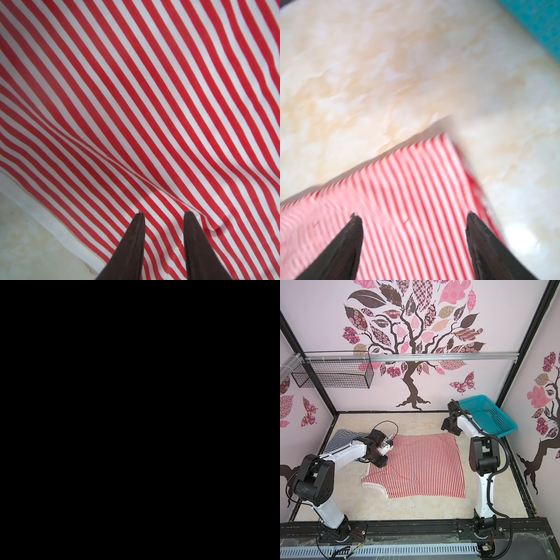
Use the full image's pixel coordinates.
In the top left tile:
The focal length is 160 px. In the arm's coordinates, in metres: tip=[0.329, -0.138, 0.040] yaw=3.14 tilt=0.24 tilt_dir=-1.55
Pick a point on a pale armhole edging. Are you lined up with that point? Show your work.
Pale armhole edging: at (16, 191)
Where the gripper would land: (160, 192)
Error right in the image ~ -0.115 m
Error up in the image ~ 0.002 m
Image right, in the arm's axes = (cos(yaw), sin(yaw)) = (cos(3.14), sin(3.14)) = (-1.000, 0.002)
Image up, in the arm's axes = (-sin(yaw), cos(yaw)) = (-0.002, -1.000)
Move = error right * image right + error up * image up = -0.115 * (-1.000, 0.002) + 0.002 * (-0.002, -1.000) = (0.115, -0.002) m
New position = tip + move = (0.329, -0.138) + (0.115, -0.002) = (0.444, -0.140) m
Distance to move = sqrt(0.115**2 + (-0.002)**2) = 0.115 m
Lined up (within 0.02 m)? 0.115 >= 0.02, so no
